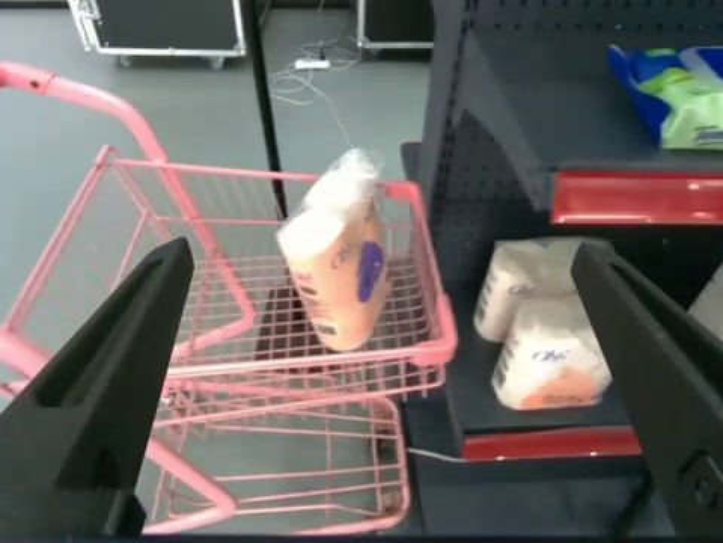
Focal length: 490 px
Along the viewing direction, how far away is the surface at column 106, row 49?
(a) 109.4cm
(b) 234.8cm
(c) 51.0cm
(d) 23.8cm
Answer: (b) 234.8cm
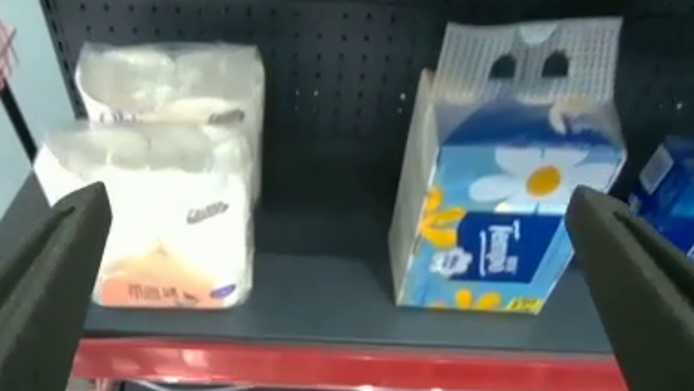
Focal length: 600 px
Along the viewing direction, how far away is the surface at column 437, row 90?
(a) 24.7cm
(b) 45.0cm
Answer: (b) 45.0cm
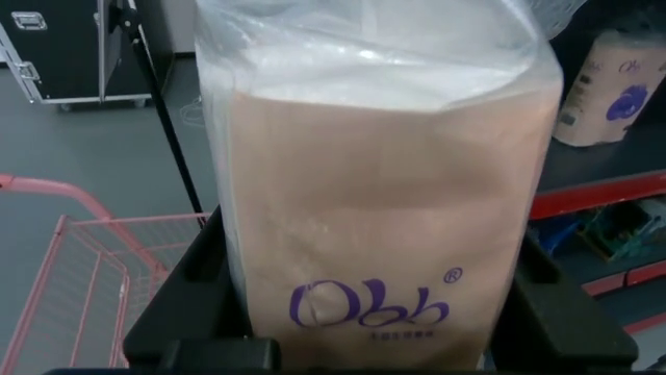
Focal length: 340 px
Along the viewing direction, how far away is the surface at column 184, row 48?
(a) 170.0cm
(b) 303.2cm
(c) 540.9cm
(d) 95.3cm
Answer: (b) 303.2cm
